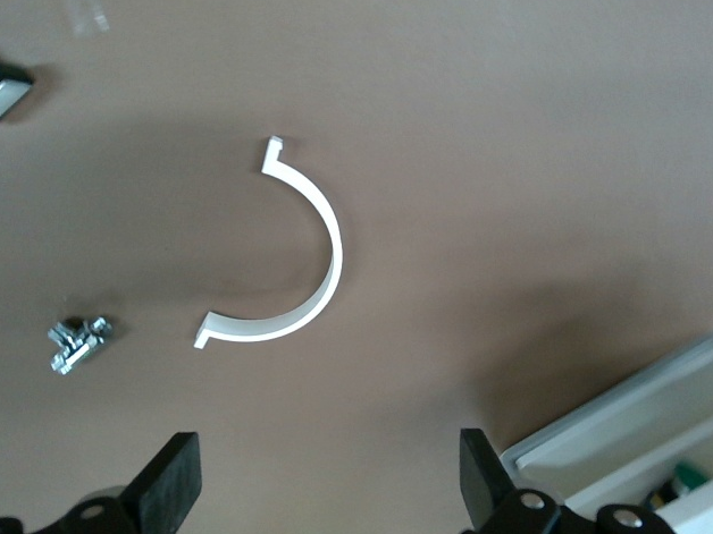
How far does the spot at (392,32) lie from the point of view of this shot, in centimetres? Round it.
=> I'd estimate 32cm.
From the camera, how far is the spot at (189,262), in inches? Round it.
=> Around 15in.
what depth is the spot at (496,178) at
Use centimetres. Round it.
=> About 37cm from the camera.
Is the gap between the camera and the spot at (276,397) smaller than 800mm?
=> Yes
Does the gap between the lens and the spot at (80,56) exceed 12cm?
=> Yes
